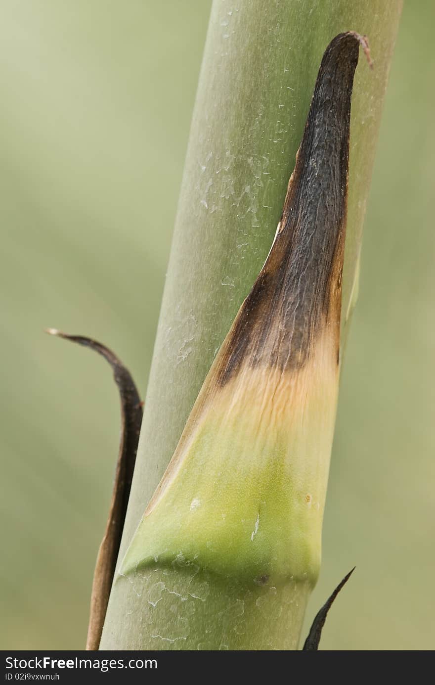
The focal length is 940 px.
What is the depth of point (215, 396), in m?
0.157
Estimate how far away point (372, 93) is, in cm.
16.7
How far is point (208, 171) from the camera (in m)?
0.164
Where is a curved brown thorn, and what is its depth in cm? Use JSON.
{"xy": [118, 487], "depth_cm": 18.5}
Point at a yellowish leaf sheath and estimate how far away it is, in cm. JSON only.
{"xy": [268, 386], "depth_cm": 15.4}
